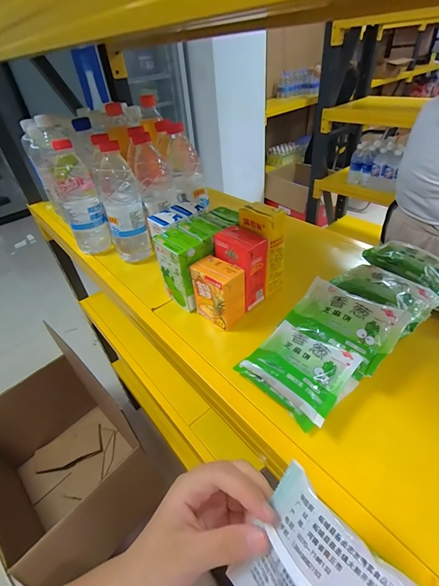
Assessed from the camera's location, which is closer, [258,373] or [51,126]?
[258,373]

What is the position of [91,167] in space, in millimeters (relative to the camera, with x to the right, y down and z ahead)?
(-246, -241, 578)

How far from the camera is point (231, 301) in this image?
402 millimetres

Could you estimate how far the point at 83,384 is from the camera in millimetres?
1465

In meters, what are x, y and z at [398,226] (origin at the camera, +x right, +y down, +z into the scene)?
(0.736, -0.275, 1.242)

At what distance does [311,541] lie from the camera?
171 millimetres

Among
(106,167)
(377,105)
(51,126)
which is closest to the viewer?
(106,167)

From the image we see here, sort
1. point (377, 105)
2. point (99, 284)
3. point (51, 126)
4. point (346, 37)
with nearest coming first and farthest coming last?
point (51, 126) → point (99, 284) → point (346, 37) → point (377, 105)

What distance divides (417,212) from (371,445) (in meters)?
1.117

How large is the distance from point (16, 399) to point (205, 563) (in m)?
1.373

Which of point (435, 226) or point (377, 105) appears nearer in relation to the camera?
point (435, 226)

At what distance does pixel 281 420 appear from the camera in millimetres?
312

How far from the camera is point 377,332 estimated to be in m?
0.334

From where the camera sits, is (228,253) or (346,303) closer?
(346,303)

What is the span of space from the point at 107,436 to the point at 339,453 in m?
1.458

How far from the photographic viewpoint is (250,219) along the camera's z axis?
418mm

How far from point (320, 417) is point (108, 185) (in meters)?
0.478

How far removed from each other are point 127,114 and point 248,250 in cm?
51.6

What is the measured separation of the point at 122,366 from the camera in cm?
133.1

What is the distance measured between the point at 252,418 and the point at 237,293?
0.155m

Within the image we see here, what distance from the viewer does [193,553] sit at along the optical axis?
0.194m

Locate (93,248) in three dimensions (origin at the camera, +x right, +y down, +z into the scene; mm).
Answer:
(-256, -90, 613)

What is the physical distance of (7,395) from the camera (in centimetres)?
121.4
